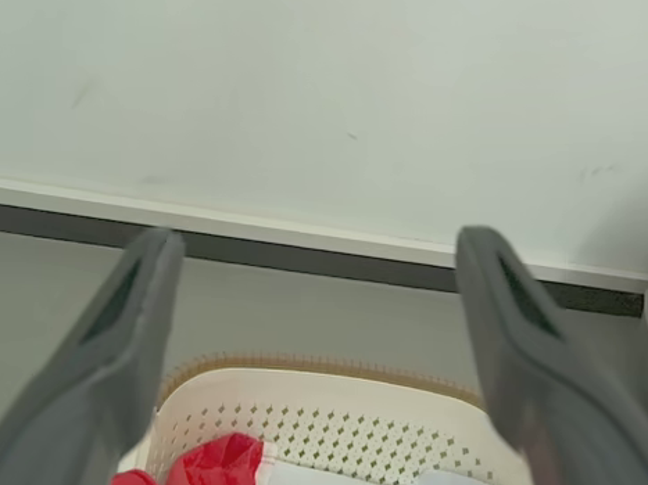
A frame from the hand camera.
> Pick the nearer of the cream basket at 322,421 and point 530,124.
The cream basket at 322,421.
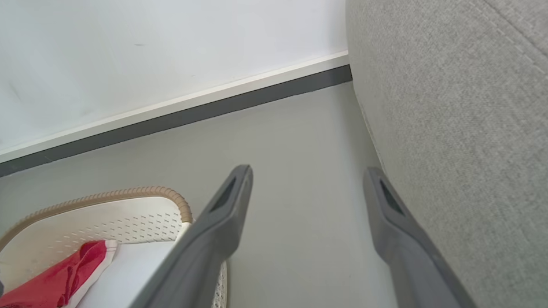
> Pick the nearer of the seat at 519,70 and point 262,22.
The seat at 519,70.
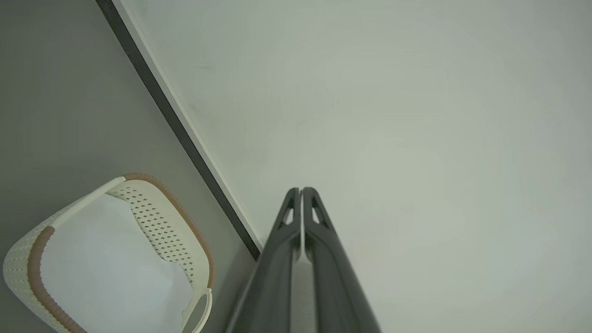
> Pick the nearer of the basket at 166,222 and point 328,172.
The basket at 166,222.
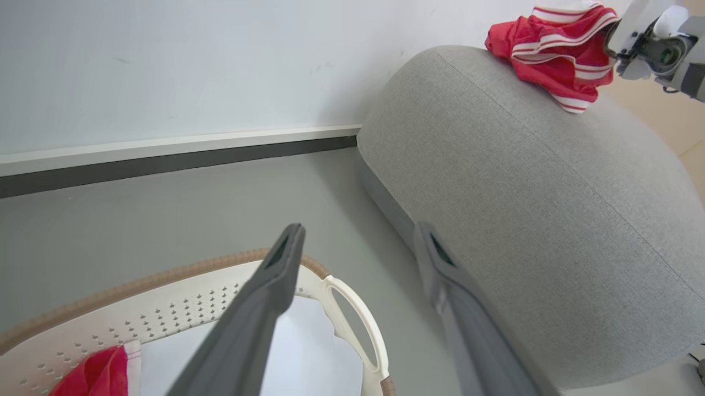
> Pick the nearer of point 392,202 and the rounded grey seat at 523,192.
The rounded grey seat at 523,192.
